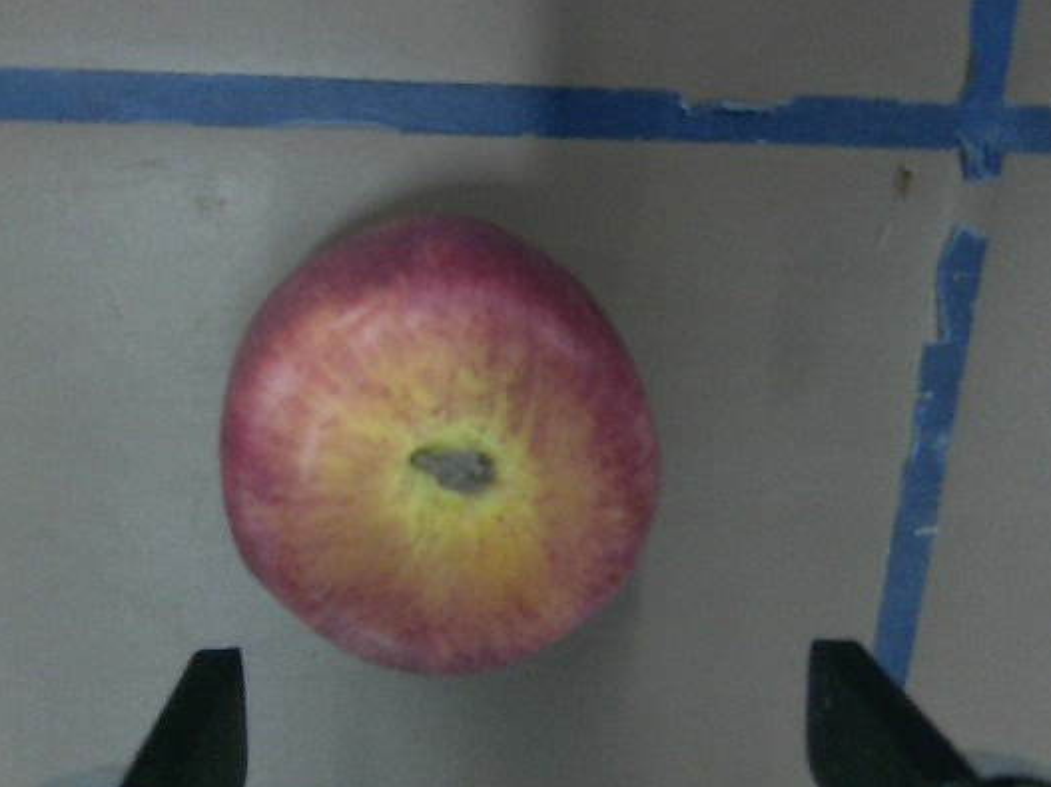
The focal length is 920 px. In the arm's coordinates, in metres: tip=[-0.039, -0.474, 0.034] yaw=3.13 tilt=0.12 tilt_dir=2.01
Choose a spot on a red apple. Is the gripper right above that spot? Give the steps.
Red apple: pixel (439, 461)
Spot straight below the gripper: (493, 543)
Error right in the picture ≈ -0.013 m
Error up in the picture ≈ 0.042 m
Picture right, in the arm's axes = (cos(yaw), sin(yaw)) = (cos(3.13), sin(3.13)) = (-1.000, 0.012)
Picture up, in the arm's axes = (-sin(yaw), cos(yaw)) = (-0.012, -1.000)
Move = error right × picture right + error up × picture up = -0.013 × (-1.000, 0.012) + 0.042 × (-0.012, -1.000) = (0.012, -0.042) m
Target = tip + move = (-0.039, -0.474) + (0.012, -0.042) = (-0.027, -0.516) m
Length of the move = √(0.012² + (-0.042)²) = 0.044 m
Lined up (within 0.02 m)? 0.044 ≥ 0.02, so no
